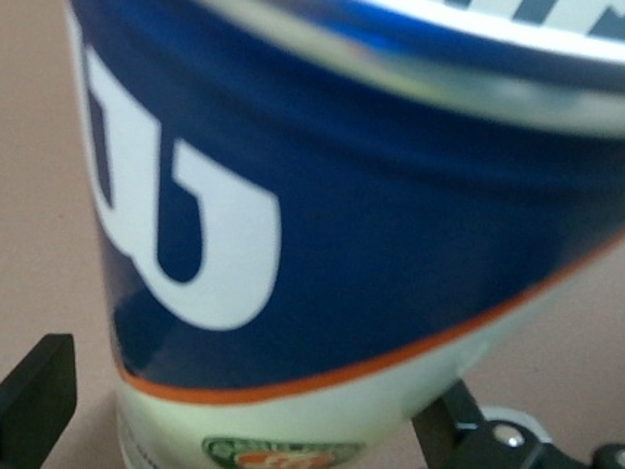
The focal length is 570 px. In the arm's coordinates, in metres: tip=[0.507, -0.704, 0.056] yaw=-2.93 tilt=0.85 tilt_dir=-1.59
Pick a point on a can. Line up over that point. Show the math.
Can: at (290, 196)
Spot straight below the gripper: (211, 436)
Gap right in the image ≈ -0.014 m (measured in the arm's xy plane; from this camera angle, the point appears right of the landing spot)
Gap up in the image ≈ -0.019 m (measured in the arm's xy plane; from this camera angle, the point appears above the landing spot)
Image right, in the arm's axes = (cos(yaw), sin(yaw)) = (cos(-2.93), sin(-2.93)) = (-0.978, -0.210)
Image up, in the arm's axes = (-sin(yaw), cos(yaw)) = (0.210, -0.978)
Move = gap right * image right + gap up * image up = -0.014 * (-0.978, -0.210) + (-0.019) * (0.210, -0.978) = (0.010, 0.022) m
Goal = tip + move = (0.507, -0.704) + (0.010, 0.022) = (0.517, -0.682) m
Length of the move = sqrt(0.010^2 + 0.022^2) = 0.024 m
Lined up before moving (within 0.02 m)? 0.024 >= 0.02, so no
